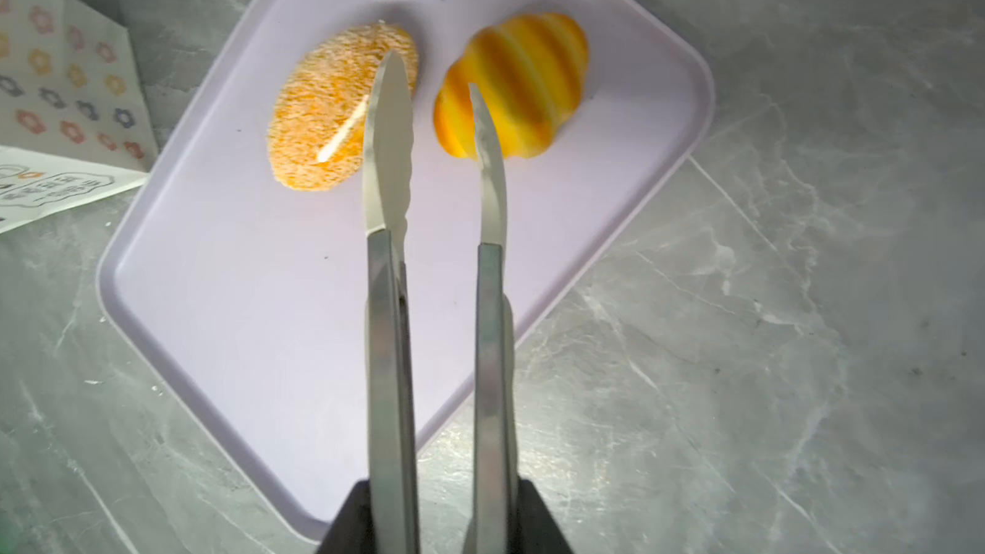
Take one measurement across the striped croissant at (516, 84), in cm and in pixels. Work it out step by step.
True span ≈ 7.3 cm
Endpoints: (442, 86), (582, 84)
Span in the image = √((582 − 442)² + (86 − 84)²) = 140 px
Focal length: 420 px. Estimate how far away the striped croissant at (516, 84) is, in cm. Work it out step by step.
Depth = focal length × true span / span in the image = 420 × 7.3 / 140 = 21.9 cm
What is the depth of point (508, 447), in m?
0.082
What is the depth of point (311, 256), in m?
0.289
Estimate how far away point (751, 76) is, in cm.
22.5
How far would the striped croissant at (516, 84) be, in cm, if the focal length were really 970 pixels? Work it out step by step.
Depth = focal length × true span / span in the image = 970 × 7.3 / 140 = 50.6 cm
